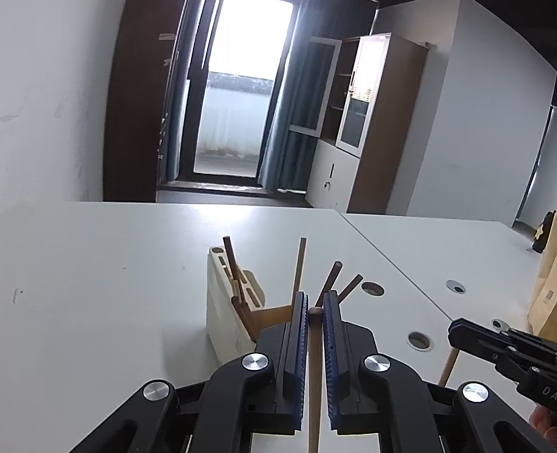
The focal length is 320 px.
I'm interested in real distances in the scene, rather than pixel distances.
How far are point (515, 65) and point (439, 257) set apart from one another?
7.359ft

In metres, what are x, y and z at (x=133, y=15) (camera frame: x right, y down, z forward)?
(-0.937, -1.291, 1.502)

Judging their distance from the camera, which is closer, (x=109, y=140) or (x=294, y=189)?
(x=109, y=140)

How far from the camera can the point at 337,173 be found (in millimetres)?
2394

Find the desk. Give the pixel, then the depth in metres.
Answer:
(103, 277), 0.549 metres

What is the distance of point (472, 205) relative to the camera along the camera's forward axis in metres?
2.298

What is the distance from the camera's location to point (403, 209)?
2181 mm

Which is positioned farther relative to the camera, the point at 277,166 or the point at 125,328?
the point at 277,166

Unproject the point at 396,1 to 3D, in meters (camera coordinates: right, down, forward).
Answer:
(1.029, -2.107, 2.262)

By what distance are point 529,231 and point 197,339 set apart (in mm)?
4698

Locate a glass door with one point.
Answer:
(242, 86)

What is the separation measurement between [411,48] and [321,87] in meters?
0.970

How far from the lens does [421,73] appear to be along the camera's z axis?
198.0 centimetres

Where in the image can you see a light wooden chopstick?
(313, 401)

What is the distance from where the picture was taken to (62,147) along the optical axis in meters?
1.097

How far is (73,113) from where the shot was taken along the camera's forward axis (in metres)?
1.162

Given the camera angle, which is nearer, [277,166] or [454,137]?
[454,137]

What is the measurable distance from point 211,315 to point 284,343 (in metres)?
0.382

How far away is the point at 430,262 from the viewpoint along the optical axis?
0.845 m

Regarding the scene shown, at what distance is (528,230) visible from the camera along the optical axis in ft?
11.478
